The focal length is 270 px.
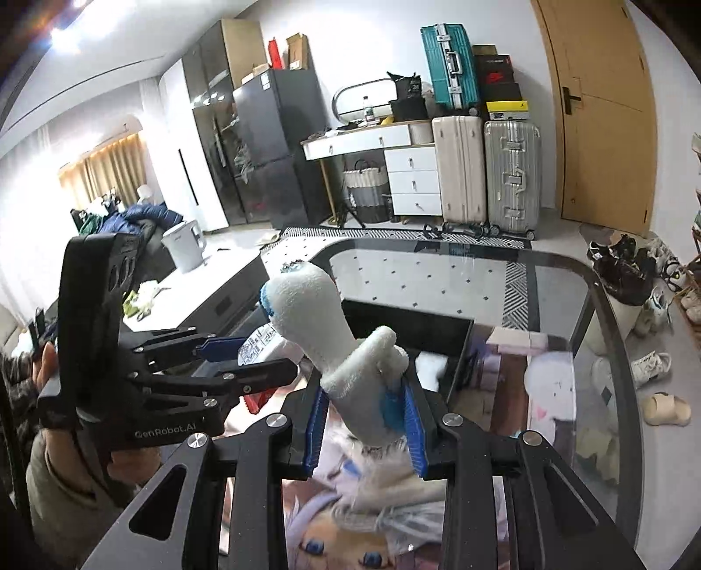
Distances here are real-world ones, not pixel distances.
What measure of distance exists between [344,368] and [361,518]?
184mm

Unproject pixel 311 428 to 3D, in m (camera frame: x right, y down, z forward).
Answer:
(-0.016, 0.039, 0.077)

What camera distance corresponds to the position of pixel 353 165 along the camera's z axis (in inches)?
79.24

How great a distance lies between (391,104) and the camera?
134.4cm

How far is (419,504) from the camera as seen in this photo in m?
0.165

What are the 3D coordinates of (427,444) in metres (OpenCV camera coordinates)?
(0.019, 0.041, 0.069)

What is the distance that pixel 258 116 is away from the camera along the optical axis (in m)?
1.626

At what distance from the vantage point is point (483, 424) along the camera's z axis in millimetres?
252

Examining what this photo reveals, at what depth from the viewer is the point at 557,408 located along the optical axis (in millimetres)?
236

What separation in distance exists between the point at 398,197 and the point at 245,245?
1.403m

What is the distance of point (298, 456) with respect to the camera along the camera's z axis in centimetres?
6.6

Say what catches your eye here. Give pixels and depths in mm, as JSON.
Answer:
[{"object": "packet", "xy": [259, 347], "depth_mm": 180}, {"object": "white plush toy", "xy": [333, 333], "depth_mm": 102}, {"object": "box", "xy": [421, 325], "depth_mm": 322}]

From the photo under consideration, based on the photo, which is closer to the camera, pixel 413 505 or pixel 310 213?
pixel 413 505

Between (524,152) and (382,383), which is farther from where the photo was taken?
(524,152)

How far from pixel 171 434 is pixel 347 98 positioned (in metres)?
2.303

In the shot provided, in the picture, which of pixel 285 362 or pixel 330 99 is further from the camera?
pixel 330 99

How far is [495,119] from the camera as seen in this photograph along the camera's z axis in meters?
1.137

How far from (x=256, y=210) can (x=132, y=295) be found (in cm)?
178.7
